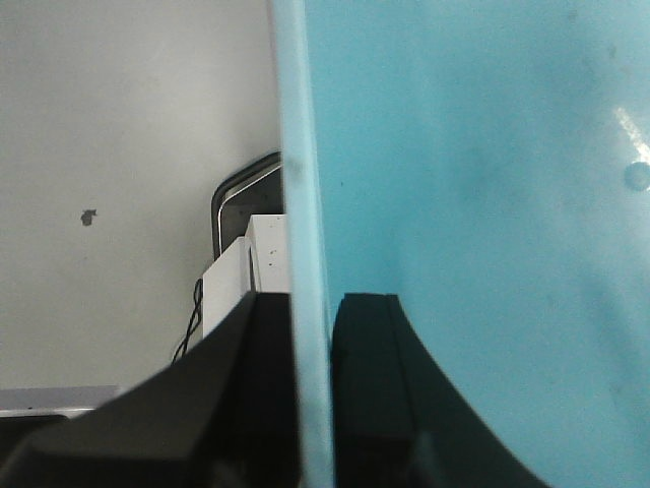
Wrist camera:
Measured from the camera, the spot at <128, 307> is 107cm away.
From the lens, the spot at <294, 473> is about 8cm away.
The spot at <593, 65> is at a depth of 19cm.
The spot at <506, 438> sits 18cm from the camera.
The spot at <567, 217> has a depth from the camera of 18cm.
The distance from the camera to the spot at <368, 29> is 18cm.
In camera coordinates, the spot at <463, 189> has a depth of 18cm.
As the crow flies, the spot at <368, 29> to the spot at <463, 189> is 7cm.
